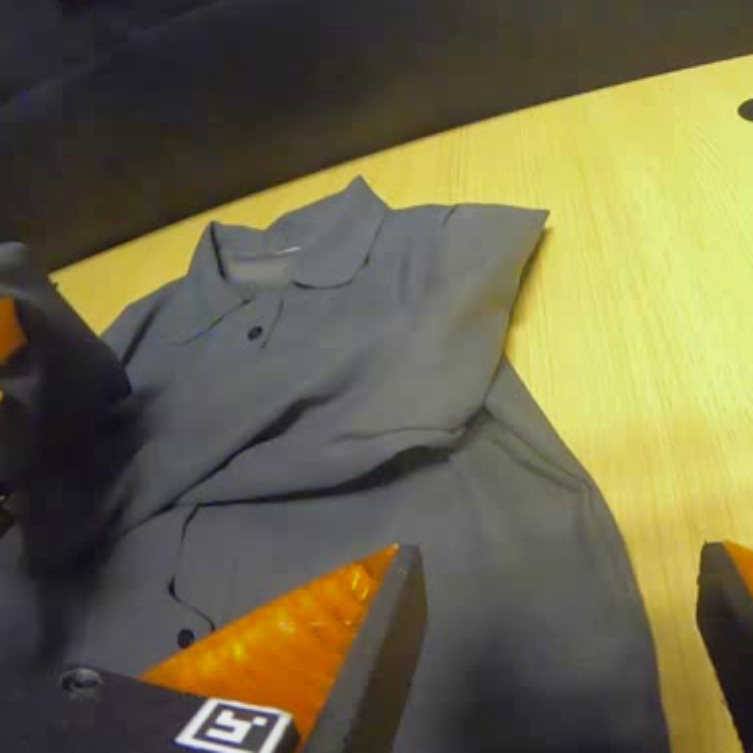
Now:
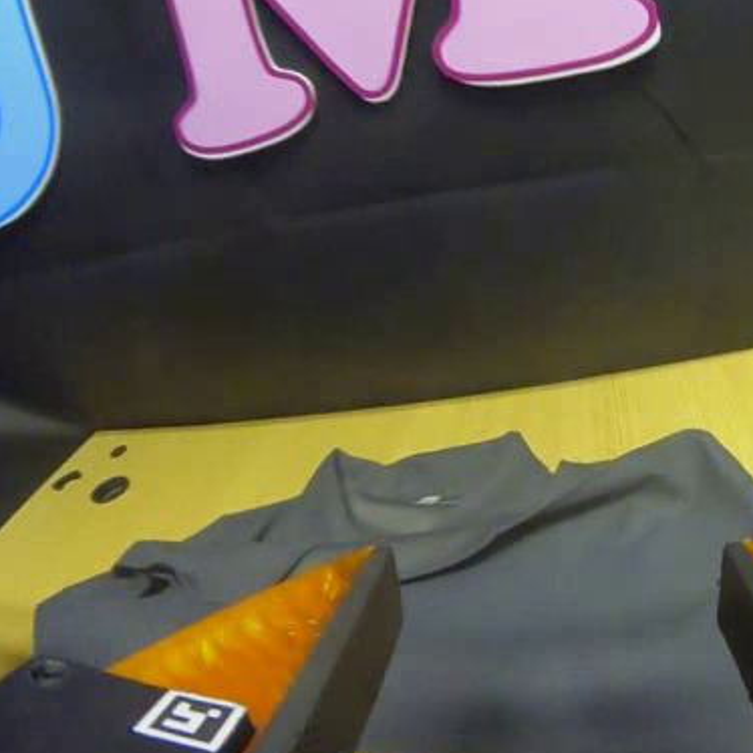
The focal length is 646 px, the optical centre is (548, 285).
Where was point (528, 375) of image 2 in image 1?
[381, 139]
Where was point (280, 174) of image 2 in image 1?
out of view
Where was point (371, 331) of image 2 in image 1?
[234, 119]
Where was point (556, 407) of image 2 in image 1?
[407, 160]
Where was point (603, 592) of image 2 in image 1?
[413, 291]
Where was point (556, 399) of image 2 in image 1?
[407, 154]
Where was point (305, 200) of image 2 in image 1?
[158, 16]
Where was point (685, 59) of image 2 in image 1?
out of view
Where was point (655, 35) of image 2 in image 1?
out of view
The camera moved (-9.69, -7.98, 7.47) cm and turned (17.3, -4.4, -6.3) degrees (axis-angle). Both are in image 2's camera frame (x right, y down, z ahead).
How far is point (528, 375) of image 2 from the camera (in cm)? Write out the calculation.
Match in image 1: (381, 139)
Lens distortion: too large to triangulate
Depth ~ 58.3 cm
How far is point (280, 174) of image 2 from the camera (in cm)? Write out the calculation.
Match in image 1: out of view, so can't triangulate
Depth ~ 44.0 cm
